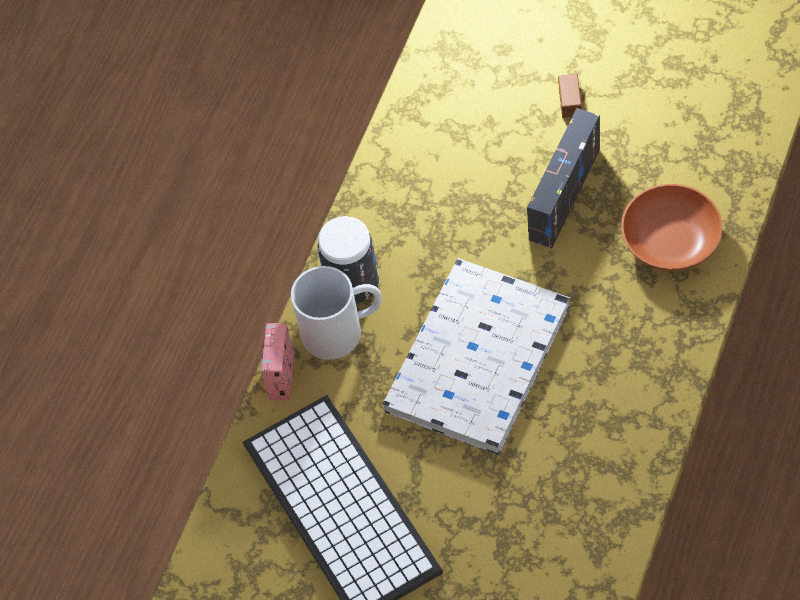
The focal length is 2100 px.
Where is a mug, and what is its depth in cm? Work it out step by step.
Pixel: (329, 311)
Opposite edges: (291, 294), (360, 329)
Span in the image = √((360 - 291)² + (329 - 294)²) = 77 px
Physical span ≈ 10.6 cm
Distance from the camera = focal length · physical span / span in the image = 2100 · 10.6 / 77 = 289.1 cm
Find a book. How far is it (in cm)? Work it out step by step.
Pixel: (477, 356)
Opposite edges: (421, 328), (533, 381)
Span in the image = √((533 - 421)² + (381 - 328)²) = 124 px
Physical span ≈ 17.2 cm
Distance from the camera = focal length · physical span / span in the image = 2100 · 17.2 / 124 = 291.3 cm
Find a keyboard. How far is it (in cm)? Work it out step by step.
Pixel: (341, 505)
Opposite edges: (299, 534), (383, 482)
Span in the image = √((383 - 299)² + (534 - 482)²) = 99 px
Physical span ≈ 12.9 cm
Distance from the camera = focal length · physical span / span in the image = 2100 · 12.9 / 99 = 273.6 cm
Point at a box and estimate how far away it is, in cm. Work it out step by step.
Pixel: (277, 361)
Opposite edges: (273, 399), (281, 324)
Span in the image = √((281 - 273)² + (399 - 324)²) = 75 px
Physical span ≈ 10.6 cm
Distance from the camera = focal length · physical span / span in the image = 2100 · 10.6 / 75 = 296.8 cm
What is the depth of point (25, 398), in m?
3.746
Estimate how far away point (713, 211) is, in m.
2.888
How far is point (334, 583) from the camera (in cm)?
267.4
